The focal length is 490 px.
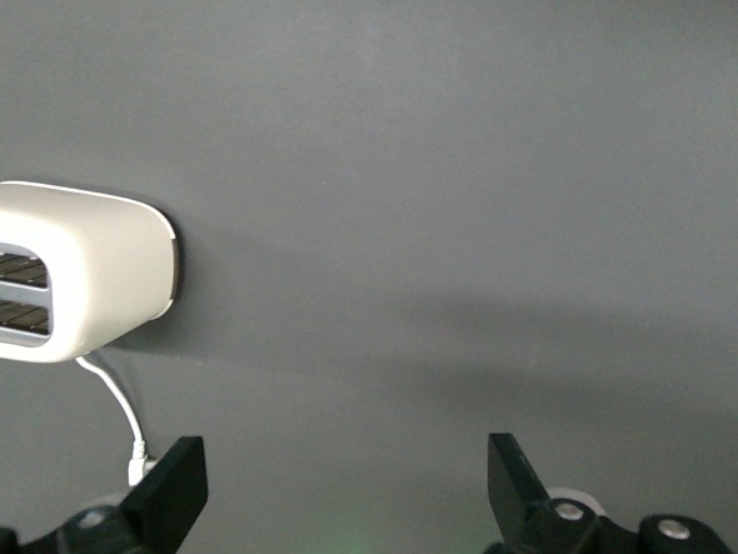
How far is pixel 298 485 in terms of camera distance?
60.1cm

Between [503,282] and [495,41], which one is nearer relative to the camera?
[495,41]

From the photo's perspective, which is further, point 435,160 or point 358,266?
point 358,266

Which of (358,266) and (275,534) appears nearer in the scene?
(358,266)

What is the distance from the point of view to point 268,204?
52.2cm

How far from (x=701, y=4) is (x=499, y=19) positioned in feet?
0.580

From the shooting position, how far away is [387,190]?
0.503 metres

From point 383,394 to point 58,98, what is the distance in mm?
480

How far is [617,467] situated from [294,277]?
425mm

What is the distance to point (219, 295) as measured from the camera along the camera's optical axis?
21.80 inches

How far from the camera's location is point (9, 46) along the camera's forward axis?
0.519 metres

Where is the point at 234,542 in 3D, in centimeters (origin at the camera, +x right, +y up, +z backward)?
(-17.7, -35.0, -63.4)

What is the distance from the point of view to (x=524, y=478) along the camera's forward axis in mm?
119

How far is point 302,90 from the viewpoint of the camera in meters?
0.491

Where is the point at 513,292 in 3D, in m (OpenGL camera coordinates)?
(0.153, -0.016, -0.510)

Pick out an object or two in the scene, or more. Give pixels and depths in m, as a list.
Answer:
- white toaster (70, 273): 0.392 m

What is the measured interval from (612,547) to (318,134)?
0.459 m

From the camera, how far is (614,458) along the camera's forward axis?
0.538 metres
